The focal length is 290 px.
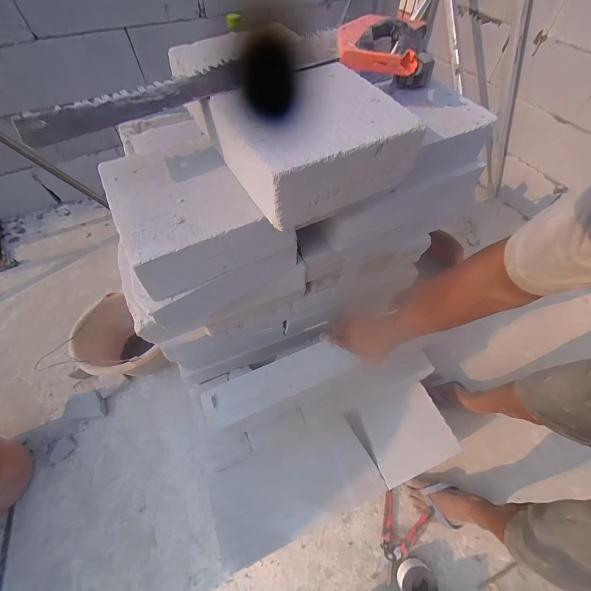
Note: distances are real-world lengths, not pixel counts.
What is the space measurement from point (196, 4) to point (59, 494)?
1887 millimetres

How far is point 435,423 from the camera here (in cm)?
76.2

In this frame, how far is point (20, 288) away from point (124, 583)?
119.5 cm

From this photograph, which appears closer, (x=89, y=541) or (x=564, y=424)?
(x=564, y=424)

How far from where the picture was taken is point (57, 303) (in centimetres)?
115.2

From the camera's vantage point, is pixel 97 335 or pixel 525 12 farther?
pixel 525 12

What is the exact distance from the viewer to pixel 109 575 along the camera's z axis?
72.3cm

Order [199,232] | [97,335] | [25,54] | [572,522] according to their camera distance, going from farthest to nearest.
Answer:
[25,54], [97,335], [572,522], [199,232]

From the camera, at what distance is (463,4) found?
4.329 feet

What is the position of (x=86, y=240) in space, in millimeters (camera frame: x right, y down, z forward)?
(-1010, -266, 1405)

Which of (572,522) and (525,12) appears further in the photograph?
(525,12)

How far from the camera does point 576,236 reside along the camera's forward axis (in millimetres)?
236

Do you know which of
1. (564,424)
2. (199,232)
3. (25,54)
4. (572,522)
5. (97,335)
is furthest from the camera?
(25,54)

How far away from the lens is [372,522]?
774 millimetres

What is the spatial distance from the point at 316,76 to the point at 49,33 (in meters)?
1.414

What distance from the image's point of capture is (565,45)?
3.566 feet

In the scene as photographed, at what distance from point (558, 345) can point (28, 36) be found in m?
2.241

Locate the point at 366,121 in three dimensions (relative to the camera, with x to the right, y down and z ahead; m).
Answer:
(0.079, -0.193, 0.318)

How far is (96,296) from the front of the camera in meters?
1.216

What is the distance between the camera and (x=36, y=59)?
116.0cm

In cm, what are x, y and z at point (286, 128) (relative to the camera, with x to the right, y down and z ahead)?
(-0.9, -17.2, 29.6)

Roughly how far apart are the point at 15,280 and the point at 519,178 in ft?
7.857

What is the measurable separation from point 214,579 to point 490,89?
82.92 inches
